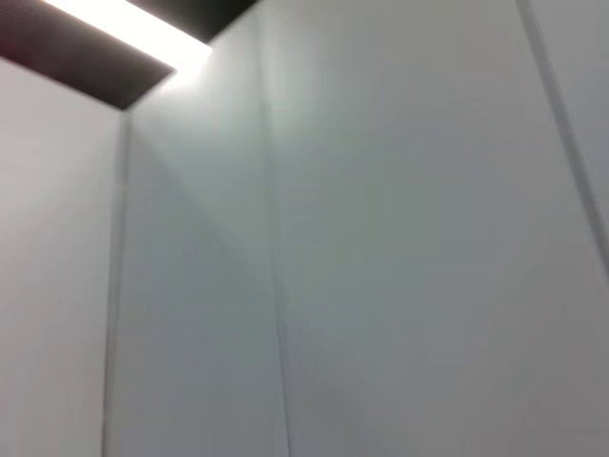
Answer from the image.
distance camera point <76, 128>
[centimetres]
I'd say 105.9 centimetres.
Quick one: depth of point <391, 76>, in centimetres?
The depth is 67.9 centimetres.
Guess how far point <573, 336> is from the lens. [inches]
18.4 inches.
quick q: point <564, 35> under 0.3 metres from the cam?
nope
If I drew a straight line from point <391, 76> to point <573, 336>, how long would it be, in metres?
Approximately 0.359 metres.
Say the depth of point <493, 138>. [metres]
Roughly 0.566 metres from the viewpoint.
